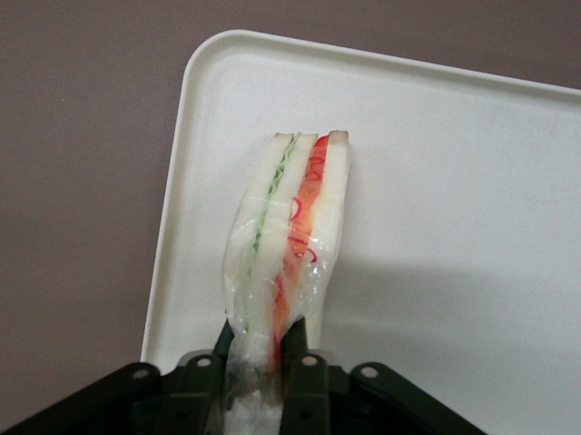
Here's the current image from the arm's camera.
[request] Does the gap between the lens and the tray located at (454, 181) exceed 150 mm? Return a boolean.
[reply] true
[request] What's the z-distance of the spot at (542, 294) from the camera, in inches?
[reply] 9 in
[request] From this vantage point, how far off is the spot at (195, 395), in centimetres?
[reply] 9 cm
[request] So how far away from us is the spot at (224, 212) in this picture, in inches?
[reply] 9 in
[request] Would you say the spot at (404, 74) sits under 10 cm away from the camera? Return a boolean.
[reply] false
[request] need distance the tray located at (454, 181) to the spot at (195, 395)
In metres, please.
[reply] 0.20 m
